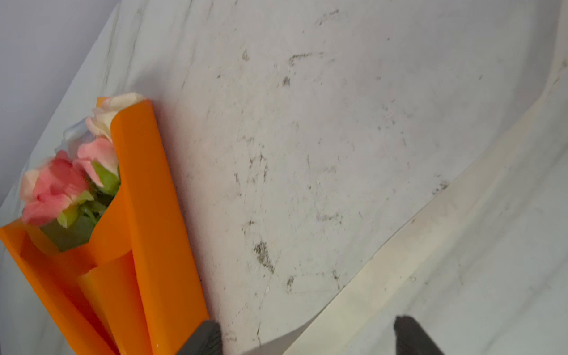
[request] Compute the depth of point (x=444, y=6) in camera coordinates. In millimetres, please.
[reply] 181 mm
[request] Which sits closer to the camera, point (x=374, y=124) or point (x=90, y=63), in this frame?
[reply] point (x=374, y=124)
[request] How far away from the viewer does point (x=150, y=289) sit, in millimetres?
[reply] 269 mm
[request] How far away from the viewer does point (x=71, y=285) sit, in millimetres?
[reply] 317 mm
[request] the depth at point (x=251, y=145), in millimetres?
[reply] 278 mm
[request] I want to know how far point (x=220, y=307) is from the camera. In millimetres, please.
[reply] 301 mm
